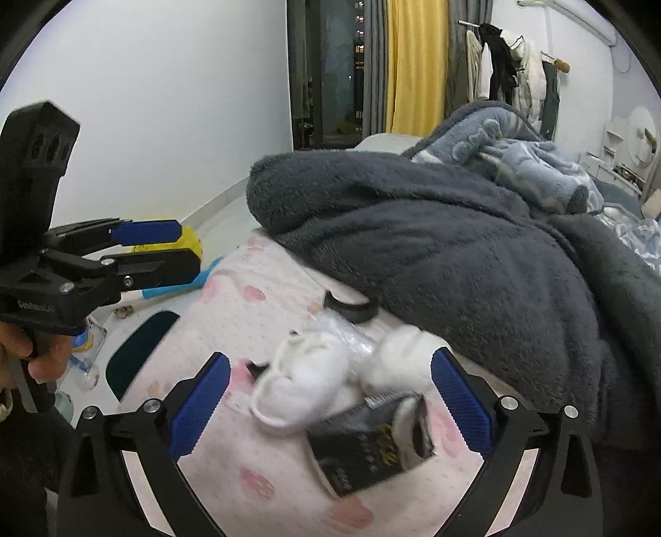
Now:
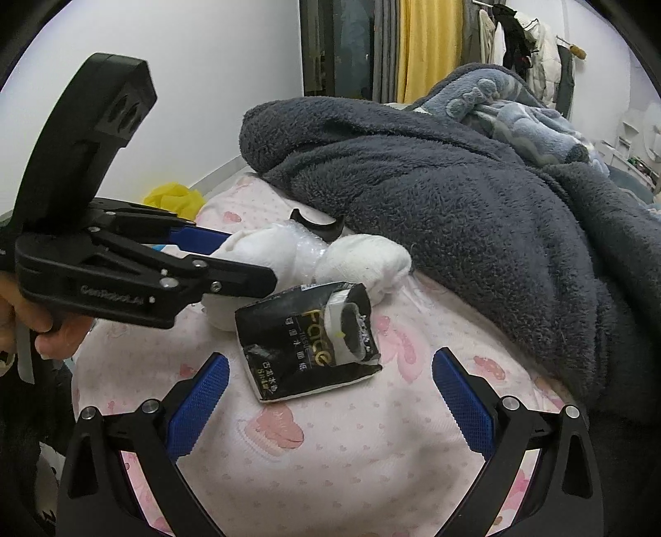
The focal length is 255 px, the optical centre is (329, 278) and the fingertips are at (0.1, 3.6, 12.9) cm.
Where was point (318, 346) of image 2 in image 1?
[385, 450]
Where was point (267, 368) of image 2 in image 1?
[341, 472]
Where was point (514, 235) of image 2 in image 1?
[537, 316]
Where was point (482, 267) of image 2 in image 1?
[510, 350]
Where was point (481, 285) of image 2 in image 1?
[507, 363]
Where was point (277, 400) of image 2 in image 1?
[347, 493]
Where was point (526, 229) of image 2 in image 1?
[547, 306]
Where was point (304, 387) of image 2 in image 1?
[372, 480]
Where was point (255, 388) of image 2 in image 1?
[329, 488]
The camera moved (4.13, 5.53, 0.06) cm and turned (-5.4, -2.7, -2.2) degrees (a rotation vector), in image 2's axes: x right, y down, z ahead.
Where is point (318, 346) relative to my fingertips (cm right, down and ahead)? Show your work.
In image 1: (385, 450)
Lens distortion: too large to triangulate
Depth ~ 12.8 cm
Right of the camera = (x - centre x) * depth / focal length = (318 - 329) * 12.8 / 255 = -0.6 cm
Down from the camera = (y - centre y) * depth / focal length = (346 - 278) * 12.8 / 255 = 3.4 cm
From the fingertips = (right, down, depth) - fingertips = (-0.6, 3.4, 12.8) - (0.1, 3.6, 12.9) = (-0.7, -0.2, -0.1) cm
If I closed now, would that point be between the fingertips? yes
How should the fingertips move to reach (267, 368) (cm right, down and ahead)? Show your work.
In image 1: (341, 472)
Lens distortion: large, but it has little effect on this depth
Without the rotation = (341, 472) rotated by (5.4, 2.7, 2.2) degrees = (345, 437)
Disparity in x = 345 - 267 = 78 px
Pixels from centre = 345 - 329 = 16 px
Depth = (focal length * move right - pixels from centre * move ahead) / disparity = (255 * 4.13 - 16 * 0.06) / 78 = (1053.15 - 0.96) / 78 = 1052.19 / 78 = 13.5 cm
Right of the camera ~ -3.5 cm
Down from the camera ~ 5.1 cm
From the fingertips = (right, down, depth) - fingertips = (-3.5, 5.1, 13.5) - (0.1, 3.6, 12.9) = (-3.6, 1.5, 0.6) cm
If I closed now, would that point be between the fingertips? maybe
